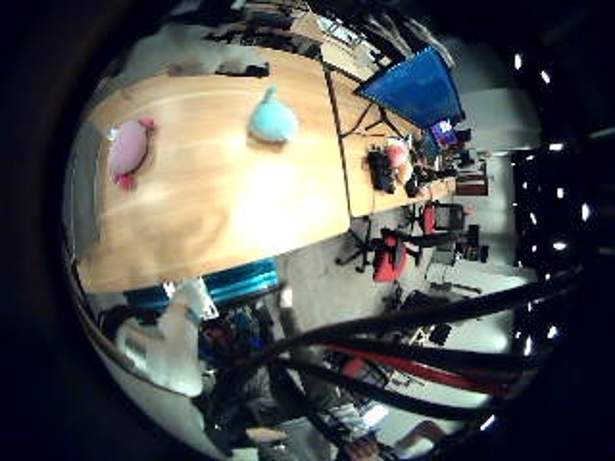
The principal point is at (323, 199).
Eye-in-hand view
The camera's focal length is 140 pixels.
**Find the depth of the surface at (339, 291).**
Around 145.2 cm.

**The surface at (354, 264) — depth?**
Around 156.6 cm.

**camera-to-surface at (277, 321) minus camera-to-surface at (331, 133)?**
Around 48.4 cm.

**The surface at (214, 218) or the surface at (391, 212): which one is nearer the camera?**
The surface at (214, 218).

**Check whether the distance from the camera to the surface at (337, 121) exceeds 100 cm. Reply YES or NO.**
NO.

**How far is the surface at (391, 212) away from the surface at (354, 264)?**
Around 99.9 cm.

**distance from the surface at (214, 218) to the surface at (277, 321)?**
Around 112.1 cm.

